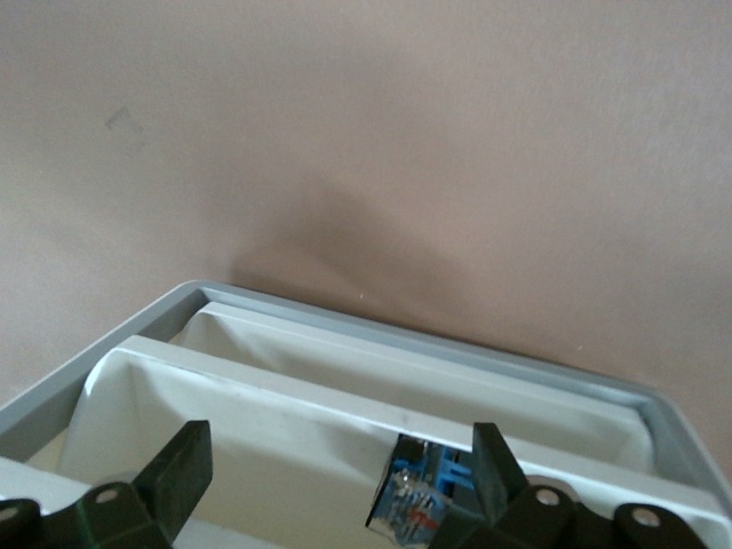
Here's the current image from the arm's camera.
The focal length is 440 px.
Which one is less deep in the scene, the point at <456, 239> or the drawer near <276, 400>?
The drawer near <276, 400>.

